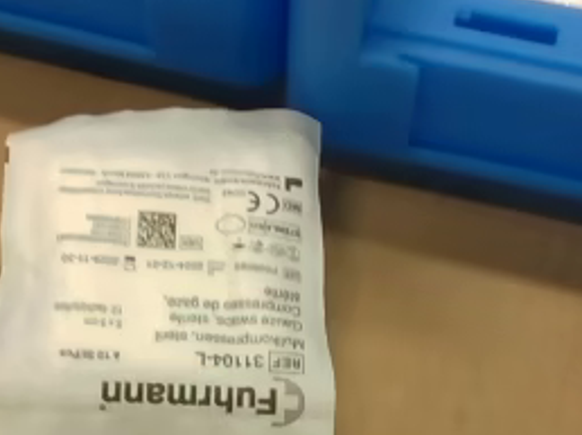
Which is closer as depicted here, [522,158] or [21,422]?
[21,422]

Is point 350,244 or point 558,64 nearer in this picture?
point 558,64

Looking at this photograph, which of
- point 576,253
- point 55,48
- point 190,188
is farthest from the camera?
point 55,48

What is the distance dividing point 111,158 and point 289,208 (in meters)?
0.040

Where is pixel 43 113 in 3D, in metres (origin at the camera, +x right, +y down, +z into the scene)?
(-0.062, -0.026, 0.350)

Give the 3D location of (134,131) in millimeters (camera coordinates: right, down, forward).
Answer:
(-34, -19, 306)

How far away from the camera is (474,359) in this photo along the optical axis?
0.311 m

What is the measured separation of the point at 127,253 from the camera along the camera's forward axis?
0.290 m

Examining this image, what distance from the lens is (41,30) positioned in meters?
0.339

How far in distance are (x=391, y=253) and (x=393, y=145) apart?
2.6 cm

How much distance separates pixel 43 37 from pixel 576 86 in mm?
130

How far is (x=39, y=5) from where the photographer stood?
0.333 metres

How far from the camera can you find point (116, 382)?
0.908 feet

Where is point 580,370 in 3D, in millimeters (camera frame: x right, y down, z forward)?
(64, 34, 311)

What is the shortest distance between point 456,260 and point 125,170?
8.2 cm

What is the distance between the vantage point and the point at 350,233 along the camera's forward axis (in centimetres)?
33.3

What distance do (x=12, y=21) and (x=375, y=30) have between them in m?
0.096

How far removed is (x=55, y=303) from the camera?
0.283 m

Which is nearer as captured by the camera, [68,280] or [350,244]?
[68,280]

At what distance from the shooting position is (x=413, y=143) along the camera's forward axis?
322mm

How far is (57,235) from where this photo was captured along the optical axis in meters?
0.290

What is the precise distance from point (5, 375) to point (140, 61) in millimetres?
96

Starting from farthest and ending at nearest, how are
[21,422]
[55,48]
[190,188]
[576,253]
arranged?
[55,48] > [576,253] > [190,188] > [21,422]
